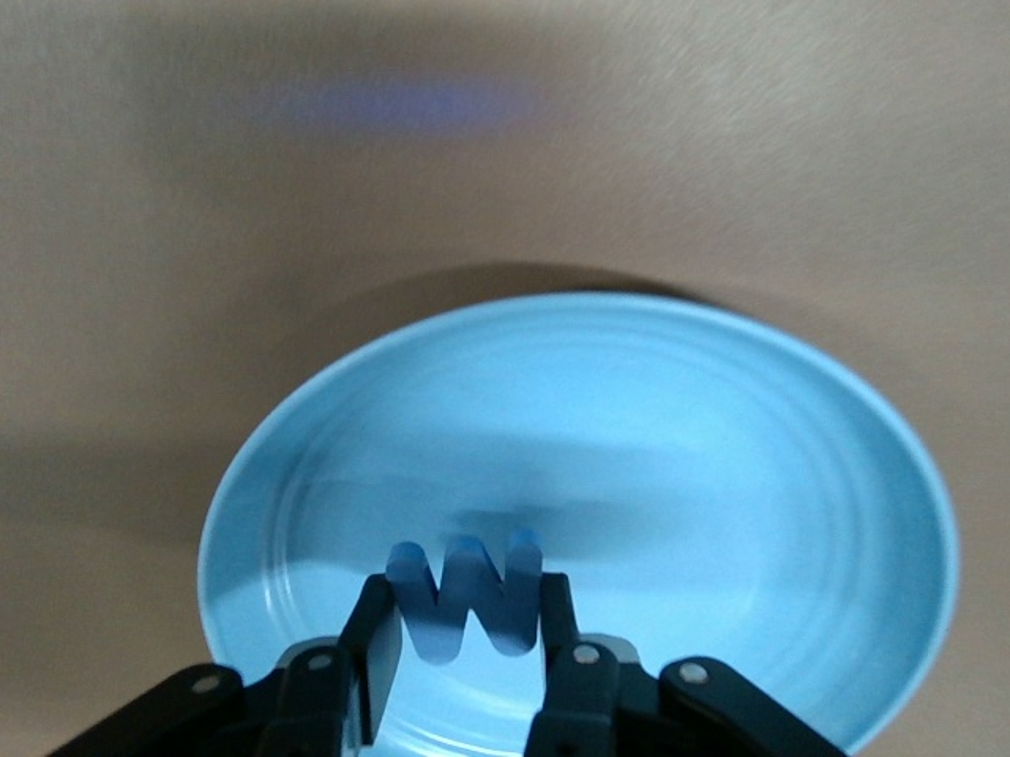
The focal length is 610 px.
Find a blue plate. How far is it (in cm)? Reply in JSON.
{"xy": [737, 508], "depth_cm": 17.0}
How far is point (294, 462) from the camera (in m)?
0.155
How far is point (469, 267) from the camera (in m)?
0.144
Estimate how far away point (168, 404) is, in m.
0.162
